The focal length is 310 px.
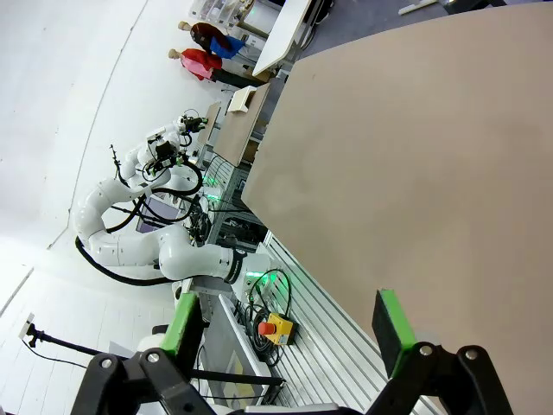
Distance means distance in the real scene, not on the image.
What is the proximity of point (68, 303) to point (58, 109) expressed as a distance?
3.162m

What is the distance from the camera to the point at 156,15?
4342 millimetres

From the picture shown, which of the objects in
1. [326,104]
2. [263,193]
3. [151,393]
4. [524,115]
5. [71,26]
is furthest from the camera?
[71,26]

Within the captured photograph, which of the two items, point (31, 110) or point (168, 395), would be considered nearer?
point (168, 395)

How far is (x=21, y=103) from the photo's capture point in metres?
3.691

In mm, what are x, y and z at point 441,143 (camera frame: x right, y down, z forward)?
(254, -108, 435)

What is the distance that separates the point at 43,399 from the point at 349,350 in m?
2.506

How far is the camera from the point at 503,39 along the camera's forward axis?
344 millimetres

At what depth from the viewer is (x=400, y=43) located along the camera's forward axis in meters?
0.588

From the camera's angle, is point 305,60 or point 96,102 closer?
point 305,60

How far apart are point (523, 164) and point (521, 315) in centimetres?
18.1

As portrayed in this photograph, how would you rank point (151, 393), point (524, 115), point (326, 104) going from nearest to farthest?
point (151, 393), point (524, 115), point (326, 104)

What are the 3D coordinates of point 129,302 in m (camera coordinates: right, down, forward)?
(-1.944, 1.170, 3.660)

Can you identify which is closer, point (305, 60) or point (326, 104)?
point (326, 104)

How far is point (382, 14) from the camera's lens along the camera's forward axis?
92.24 inches

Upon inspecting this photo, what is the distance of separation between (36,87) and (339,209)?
18.155 feet

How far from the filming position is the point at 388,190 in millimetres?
518

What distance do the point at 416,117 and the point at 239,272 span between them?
786 mm

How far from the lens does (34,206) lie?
425.2cm

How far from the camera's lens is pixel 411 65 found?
53.9cm

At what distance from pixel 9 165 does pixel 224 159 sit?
4.365 meters

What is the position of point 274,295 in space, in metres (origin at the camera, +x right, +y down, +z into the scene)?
(-0.014, 0.284, 1.049)

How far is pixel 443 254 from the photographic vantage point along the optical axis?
38.4 cm
